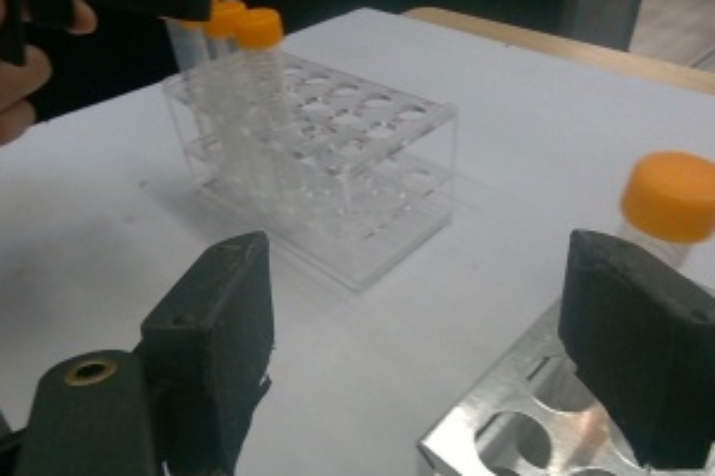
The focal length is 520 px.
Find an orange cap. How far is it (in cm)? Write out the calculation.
Location: (680, 189)
Opposite edges: (656, 237), (695, 158)
Size in pixels = sqrt((695 - 656)^2 + (237 - 158)^2) = 88 px
True size: about 2.0 cm
Distance from the camera = focal length * true size / size in pixels = 520 * 2.0 / 88 = 11.8 cm
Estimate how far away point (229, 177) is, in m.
0.31
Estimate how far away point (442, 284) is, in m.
0.27
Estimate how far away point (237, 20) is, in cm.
22.9
